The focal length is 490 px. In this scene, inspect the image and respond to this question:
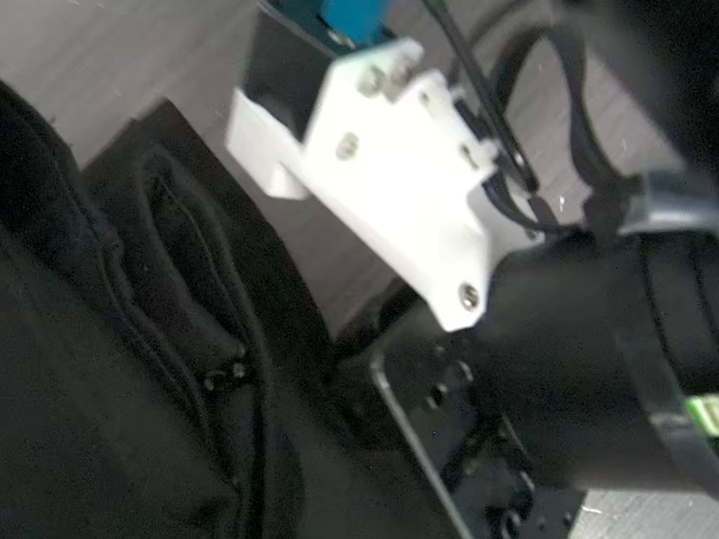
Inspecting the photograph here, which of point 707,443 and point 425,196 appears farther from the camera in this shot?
point 425,196

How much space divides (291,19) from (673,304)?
98 millimetres

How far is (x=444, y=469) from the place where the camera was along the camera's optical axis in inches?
4.34

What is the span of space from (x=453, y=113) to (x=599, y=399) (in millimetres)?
69

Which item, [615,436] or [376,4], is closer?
[615,436]

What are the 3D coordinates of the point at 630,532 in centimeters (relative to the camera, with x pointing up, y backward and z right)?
(-10.1, -22.6, 10.5)

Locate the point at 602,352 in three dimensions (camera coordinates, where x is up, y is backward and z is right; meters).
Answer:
(-0.014, -0.097, 0.040)

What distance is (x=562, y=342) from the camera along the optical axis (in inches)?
4.03

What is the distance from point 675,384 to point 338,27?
3.92 inches

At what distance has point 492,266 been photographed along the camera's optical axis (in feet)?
0.406

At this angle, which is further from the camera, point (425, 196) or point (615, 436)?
point (425, 196)

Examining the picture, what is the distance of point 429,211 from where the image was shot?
0.415 ft

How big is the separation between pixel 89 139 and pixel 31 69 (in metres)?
0.052

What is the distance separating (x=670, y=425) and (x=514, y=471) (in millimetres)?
36

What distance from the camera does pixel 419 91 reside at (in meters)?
0.128

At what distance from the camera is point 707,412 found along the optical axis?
3.50 inches

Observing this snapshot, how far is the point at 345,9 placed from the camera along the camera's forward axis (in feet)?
0.412

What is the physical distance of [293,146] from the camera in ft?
0.423

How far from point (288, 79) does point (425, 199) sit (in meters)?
0.045

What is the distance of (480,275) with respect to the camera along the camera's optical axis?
121 mm

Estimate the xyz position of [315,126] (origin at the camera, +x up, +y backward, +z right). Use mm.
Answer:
(34, -124, -12)
